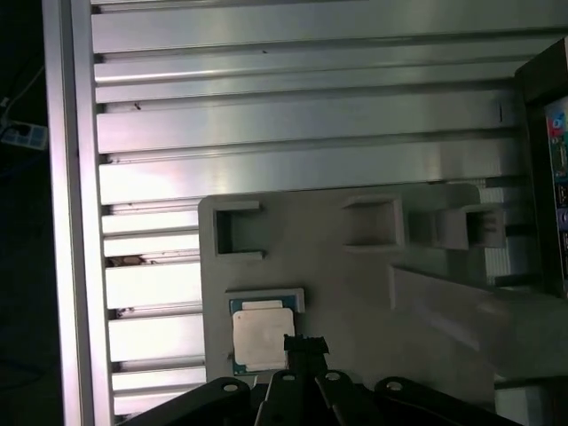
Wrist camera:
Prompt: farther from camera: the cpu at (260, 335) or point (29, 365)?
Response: Point (29, 365) lies farther out.

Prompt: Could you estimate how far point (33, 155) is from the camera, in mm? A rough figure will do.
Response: Approximately 1056 millimeters.

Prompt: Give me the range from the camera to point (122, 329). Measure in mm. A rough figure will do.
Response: 264 millimeters.

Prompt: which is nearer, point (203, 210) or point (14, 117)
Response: Point (203, 210) is the nearer one.

